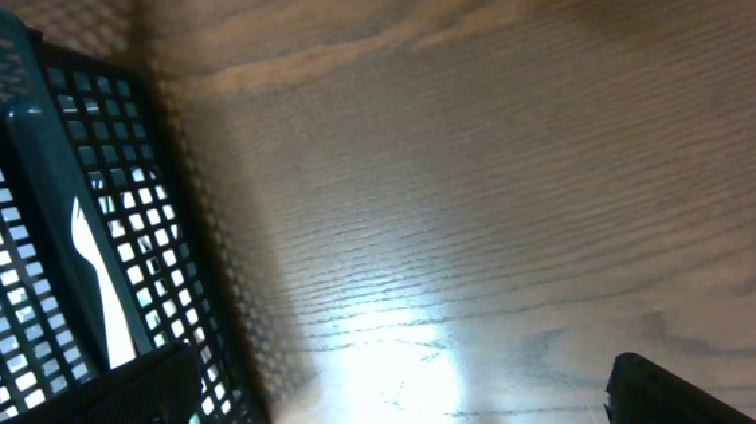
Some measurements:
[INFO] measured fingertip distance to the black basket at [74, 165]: 183 mm
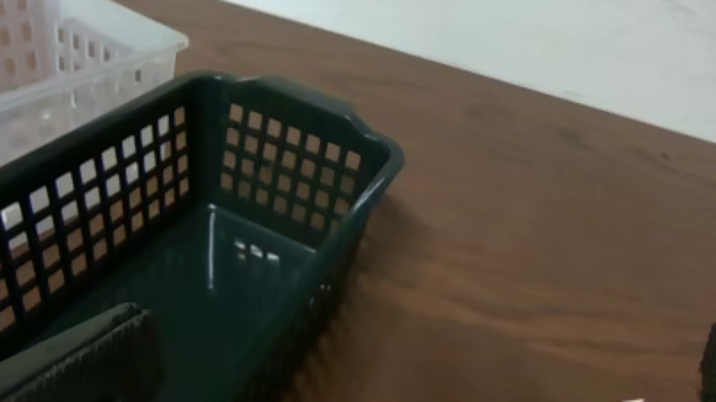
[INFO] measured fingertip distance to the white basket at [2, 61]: 390 mm
